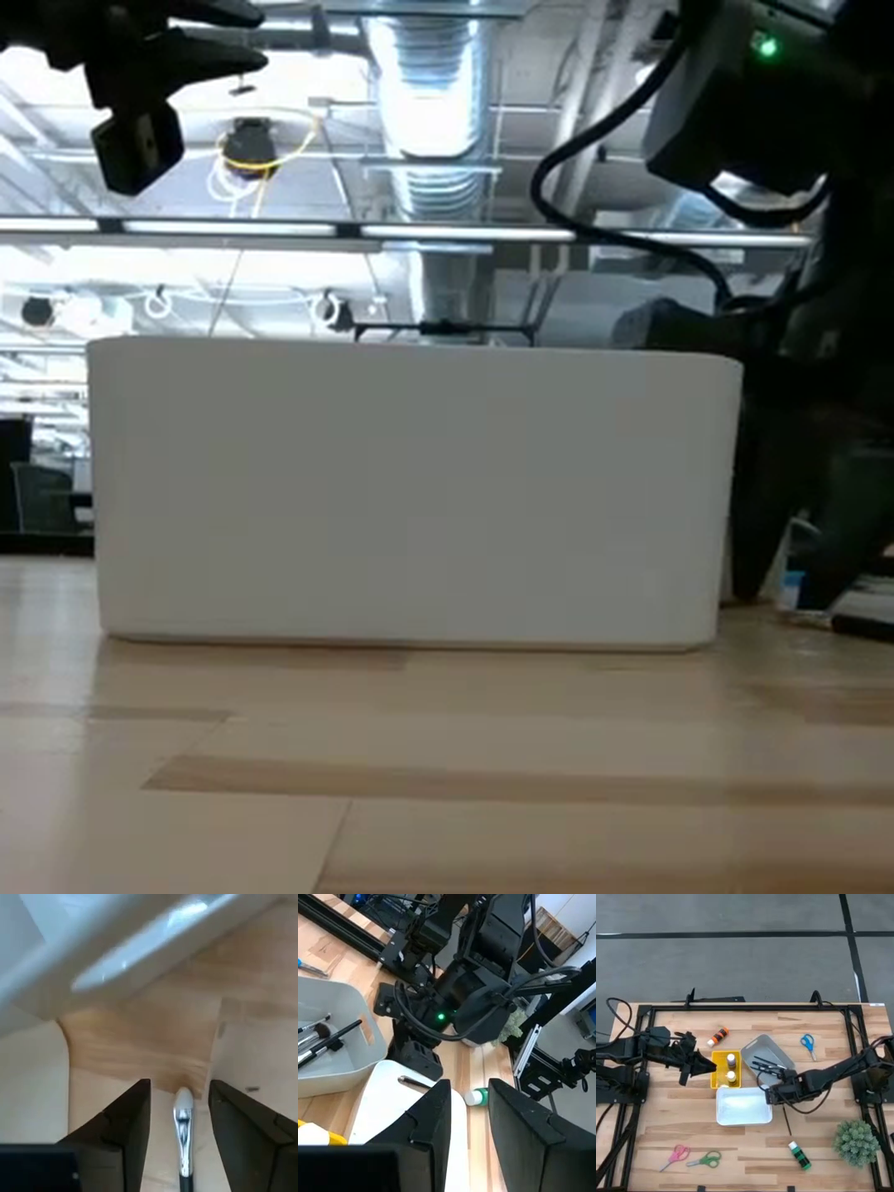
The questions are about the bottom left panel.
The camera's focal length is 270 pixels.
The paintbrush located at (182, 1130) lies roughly 0.9 in from the fingertips.
